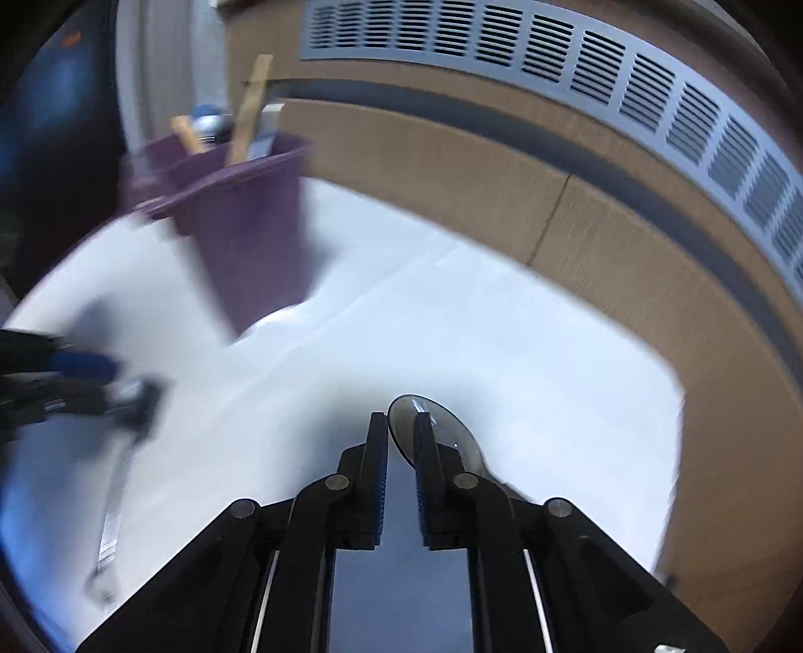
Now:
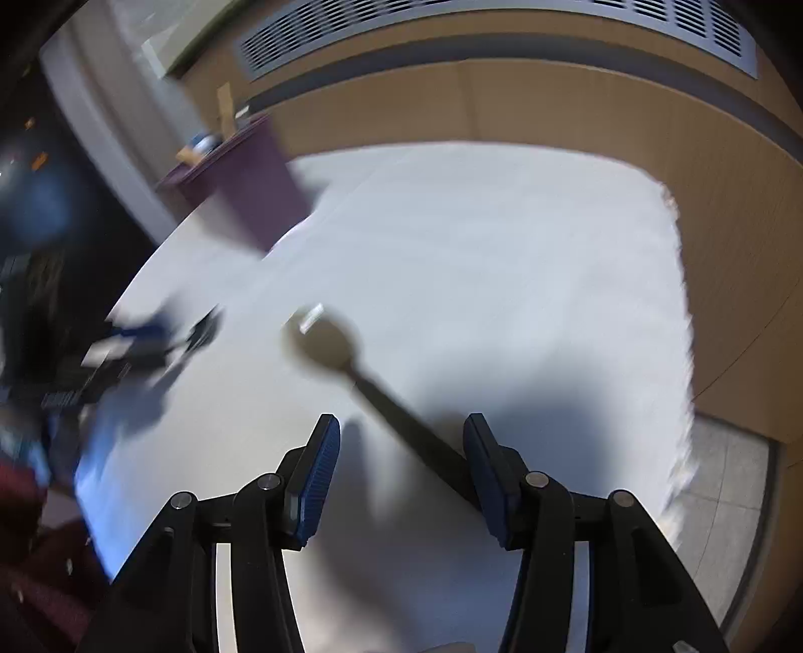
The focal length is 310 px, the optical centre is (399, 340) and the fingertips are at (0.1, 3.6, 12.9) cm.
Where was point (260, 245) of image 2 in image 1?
[231, 323]
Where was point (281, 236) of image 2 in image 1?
[262, 316]
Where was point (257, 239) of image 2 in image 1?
[229, 315]
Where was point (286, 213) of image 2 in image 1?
[278, 291]
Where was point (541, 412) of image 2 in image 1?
out of view
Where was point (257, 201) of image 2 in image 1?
[246, 261]
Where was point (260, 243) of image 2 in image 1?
[232, 320]
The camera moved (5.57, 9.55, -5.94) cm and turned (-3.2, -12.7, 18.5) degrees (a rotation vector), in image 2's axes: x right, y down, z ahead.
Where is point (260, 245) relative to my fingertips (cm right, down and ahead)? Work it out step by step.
Match in image 1: (231, 323)
Lens distortion: too large to triangulate
Depth ≈ 24.3 cm
Right of the camera ≈ -12.2 cm
Down from the camera ≈ -8.3 cm
From the fingertips = (right, down, depth) - fingertips = (-12.2, -8.3, 24.3) - (0.1, 3.6, 12.9) = (-12.3, -11.9, 11.4) cm
Between the fingers? no
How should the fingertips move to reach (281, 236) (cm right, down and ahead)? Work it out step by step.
Match in image 1: (262, 316)
Lens distortion: too large to triangulate
Depth ≈ 25.5 cm
Right of the camera ≈ -10.7 cm
Down from the camera ≈ -9.4 cm
From the fingertips = (right, down, depth) - fingertips = (-10.7, -9.4, 25.5) - (0.1, 3.6, 12.9) = (-10.8, -13.0, 12.6) cm
Between the fingers? no
